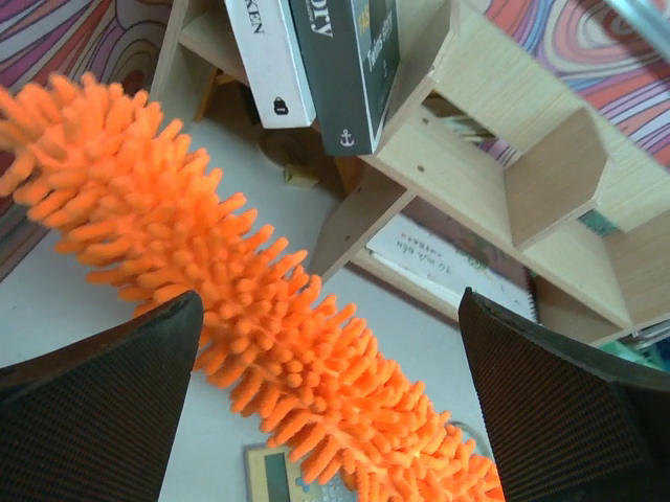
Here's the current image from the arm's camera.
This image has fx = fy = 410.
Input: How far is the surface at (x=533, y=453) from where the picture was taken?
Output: Roughly 0.094 metres.
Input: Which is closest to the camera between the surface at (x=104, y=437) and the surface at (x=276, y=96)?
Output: The surface at (x=104, y=437) is in front.
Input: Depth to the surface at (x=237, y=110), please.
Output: Around 0.702 metres.
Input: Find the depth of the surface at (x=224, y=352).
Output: I'd estimate 0.227 metres.
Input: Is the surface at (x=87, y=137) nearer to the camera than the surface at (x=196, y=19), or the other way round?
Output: Closer: the surface at (x=87, y=137)
